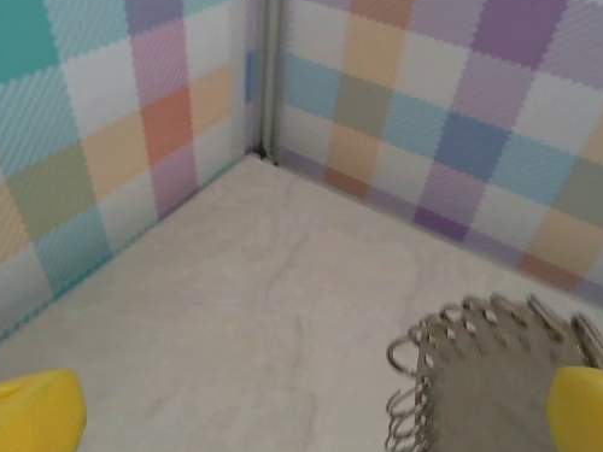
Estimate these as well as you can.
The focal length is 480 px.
[request] Estimate depth: the spot at (341,329). A rough figure will do.
[reply] 57 centimetres
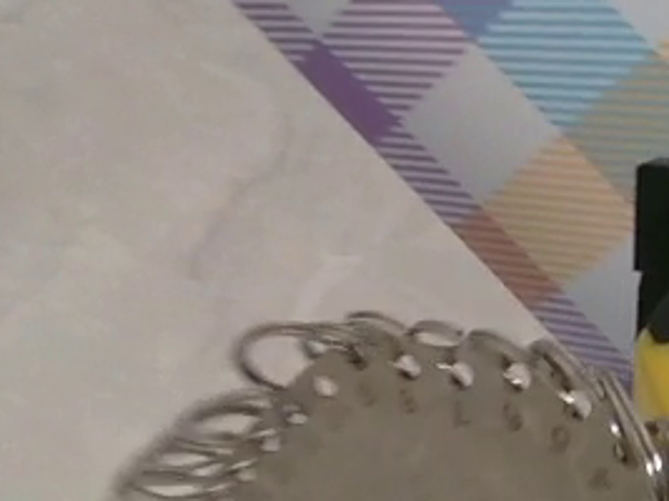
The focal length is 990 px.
[request] Estimate depth: the spot at (48,291). A rough figure will do.
[reply] 46 centimetres
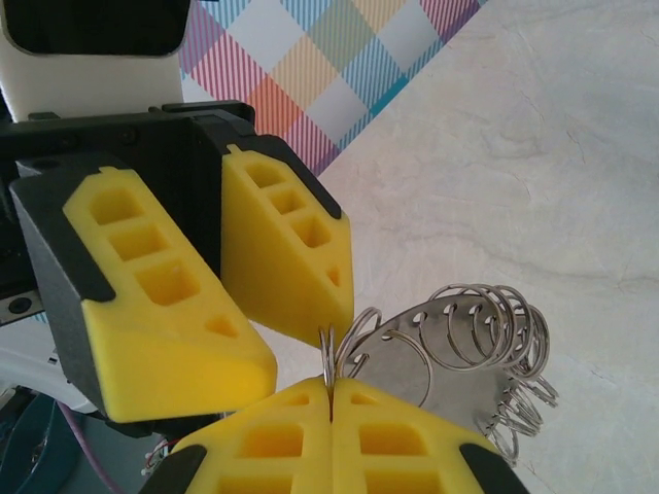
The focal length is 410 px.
[request] Estimate depth: the spot at (293,268). A rough figure will do.
[reply] 11 centimetres
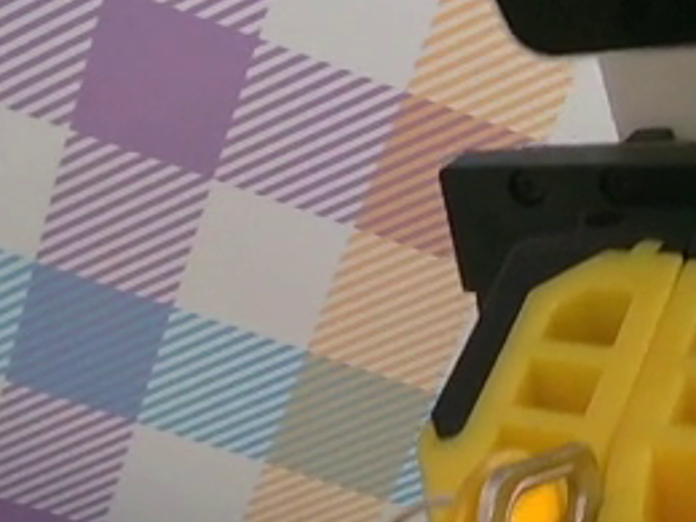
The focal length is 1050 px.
[request] Estimate depth: the flat key seen at (520,520). A rough figure will do.
[reply] 11 centimetres
